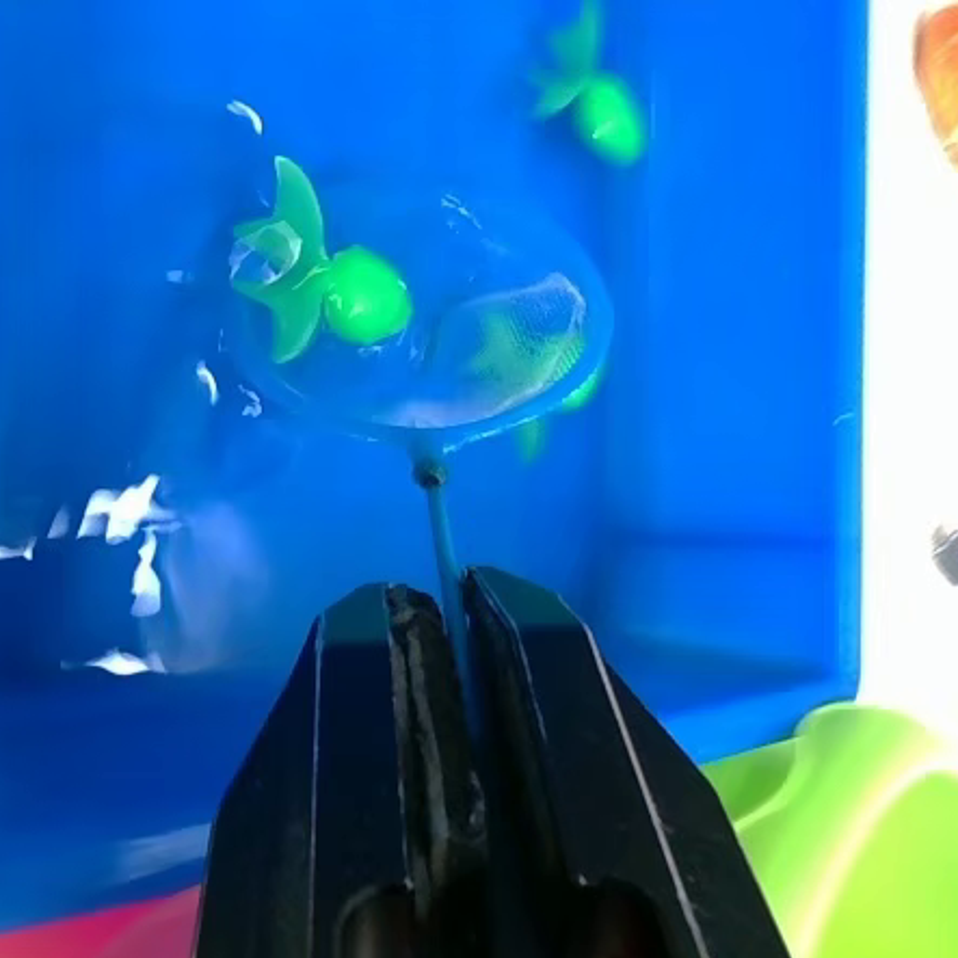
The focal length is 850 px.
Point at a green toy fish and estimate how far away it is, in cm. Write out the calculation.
Position in the image: (351, 290)
Edge pixels: (249, 224), (363, 345)
Span in pixels = √((363 - 249)² + (345 - 224)²) = 166 px
Physical span ≈ 3.2 cm
Depth = focal length · physical span / span in pixels = 850 · 3.2 / 166 = 16.4 cm
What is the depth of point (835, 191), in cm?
19.2
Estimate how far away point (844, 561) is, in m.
0.195
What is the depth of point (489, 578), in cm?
8.7
